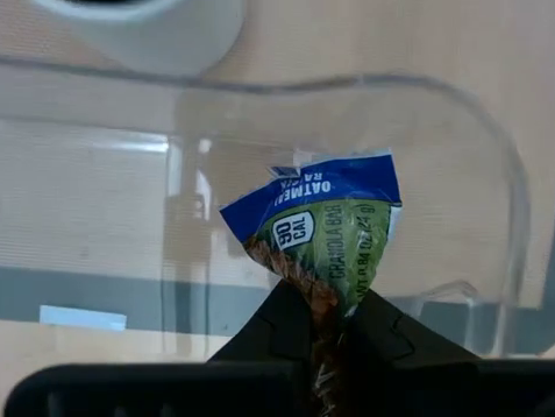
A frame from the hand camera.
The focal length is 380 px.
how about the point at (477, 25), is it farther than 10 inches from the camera No
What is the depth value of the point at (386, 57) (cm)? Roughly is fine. About 18 centimetres
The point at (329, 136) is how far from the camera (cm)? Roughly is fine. About 18 centimetres
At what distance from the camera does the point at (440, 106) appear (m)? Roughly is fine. About 0.18 metres
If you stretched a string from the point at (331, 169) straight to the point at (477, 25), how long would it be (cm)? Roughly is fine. About 15 centimetres
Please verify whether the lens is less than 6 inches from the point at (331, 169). Yes
